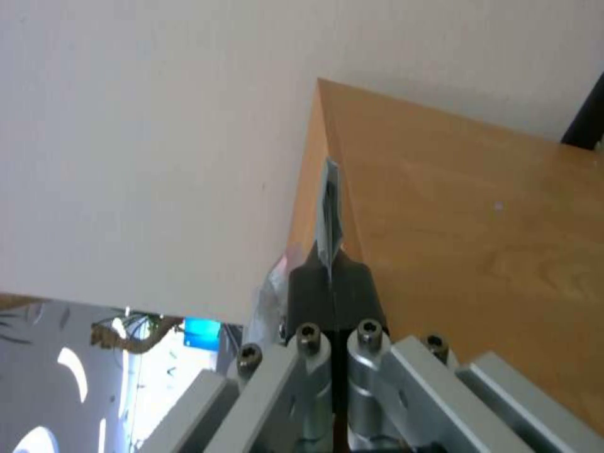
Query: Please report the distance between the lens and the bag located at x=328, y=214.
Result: 12.8 centimeters.
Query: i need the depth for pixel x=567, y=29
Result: The depth is 39.5 centimeters.
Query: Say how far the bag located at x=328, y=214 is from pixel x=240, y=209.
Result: Looks like 39.0 centimeters.
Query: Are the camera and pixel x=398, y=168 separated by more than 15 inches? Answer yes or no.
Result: no
